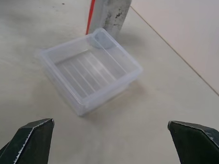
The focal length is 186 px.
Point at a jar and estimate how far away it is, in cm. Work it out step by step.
Pixel: (111, 12)
Edges: (89, 11), (125, 16)
Span in the image = √((125 - 89)² + (16 - 11)²) = 36 px
Real span ≈ 5.4 cm
Distance from the camera = focal length · real span / span in the image = 186 · 5.4 / 36 = 27.9 cm
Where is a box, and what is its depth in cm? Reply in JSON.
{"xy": [89, 74], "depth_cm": 26.8}
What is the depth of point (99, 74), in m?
0.271
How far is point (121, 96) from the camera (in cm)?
26.1
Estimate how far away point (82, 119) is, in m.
0.232
